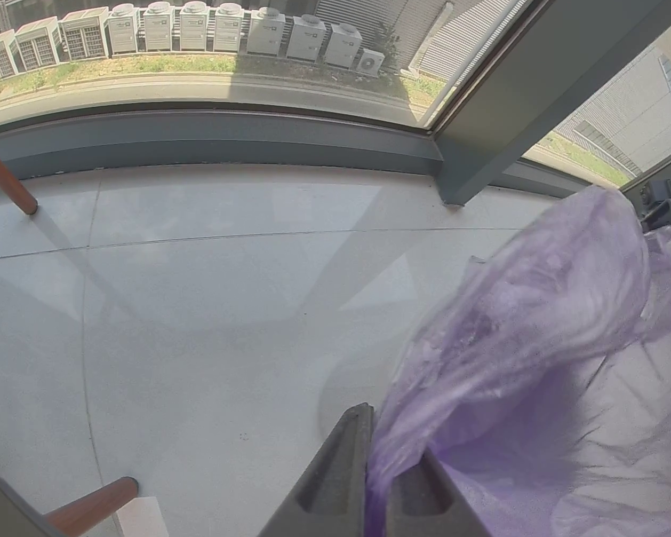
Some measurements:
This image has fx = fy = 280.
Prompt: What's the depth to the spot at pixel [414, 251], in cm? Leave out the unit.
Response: 50.0

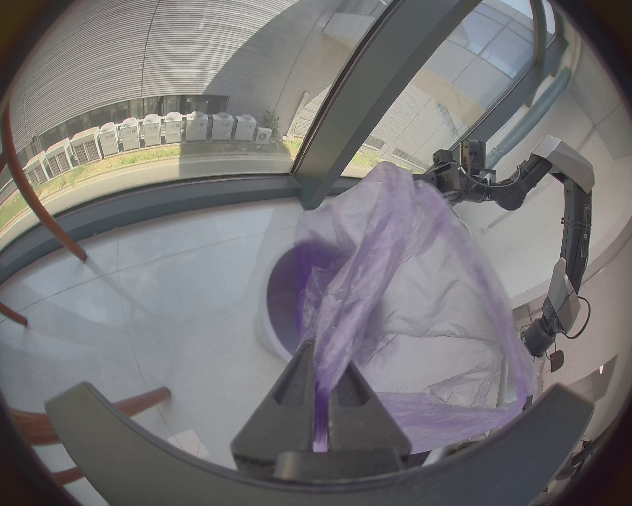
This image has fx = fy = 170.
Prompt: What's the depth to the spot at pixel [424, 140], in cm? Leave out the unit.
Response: 90.0

